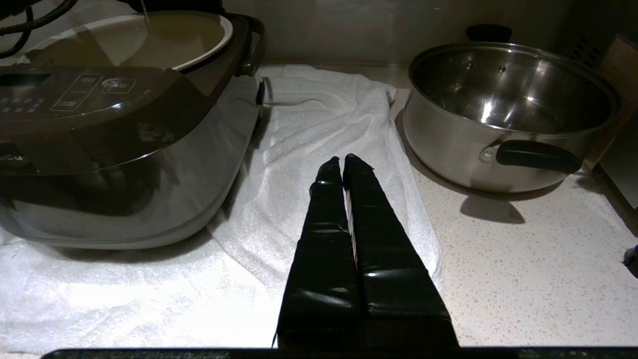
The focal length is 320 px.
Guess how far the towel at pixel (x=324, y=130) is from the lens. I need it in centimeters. 50.0 centimeters
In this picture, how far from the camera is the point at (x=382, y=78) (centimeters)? 61.3 centimeters
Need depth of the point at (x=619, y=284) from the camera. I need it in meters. 0.338 meters
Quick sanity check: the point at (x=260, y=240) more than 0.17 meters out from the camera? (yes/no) yes
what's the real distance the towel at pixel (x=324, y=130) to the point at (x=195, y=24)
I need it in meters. 0.237 meters
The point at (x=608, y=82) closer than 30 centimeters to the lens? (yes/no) no
